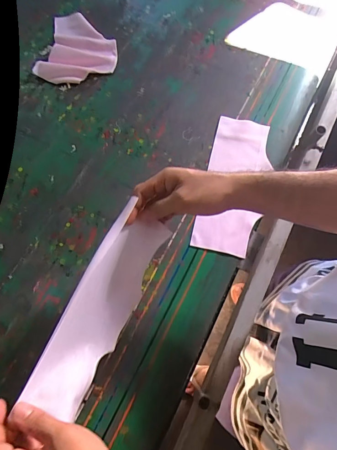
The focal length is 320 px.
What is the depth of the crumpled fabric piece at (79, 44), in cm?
70.3
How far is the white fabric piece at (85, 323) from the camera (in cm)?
43.0
